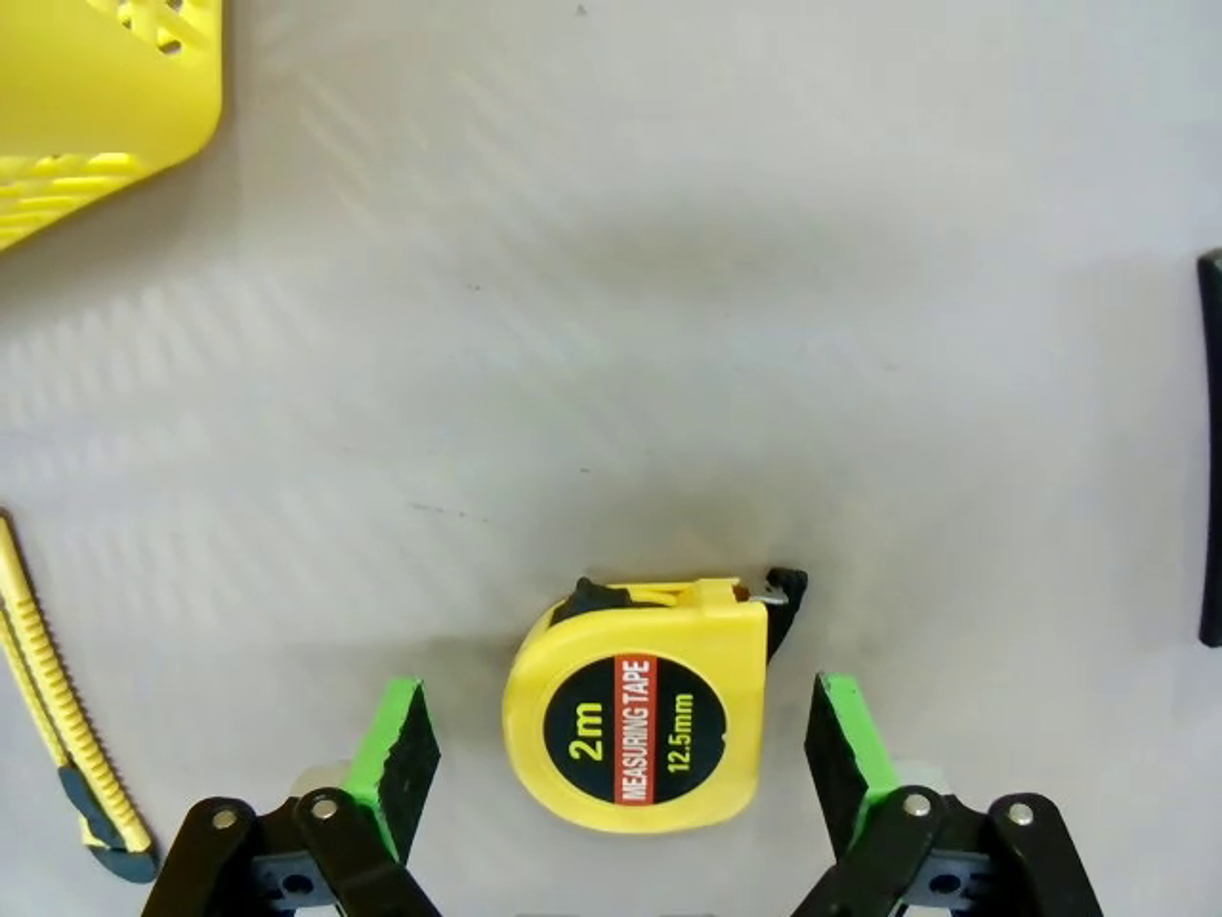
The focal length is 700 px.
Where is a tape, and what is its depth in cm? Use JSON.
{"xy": [638, 703], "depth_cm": 14.2}
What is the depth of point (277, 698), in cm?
16.8
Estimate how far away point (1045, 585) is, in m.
0.159
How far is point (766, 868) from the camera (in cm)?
18.1
